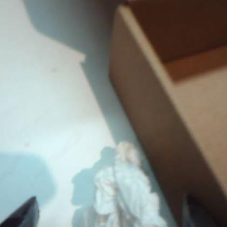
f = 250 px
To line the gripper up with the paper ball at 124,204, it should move 0.6 centimetres right and 0.4 centimetres up.
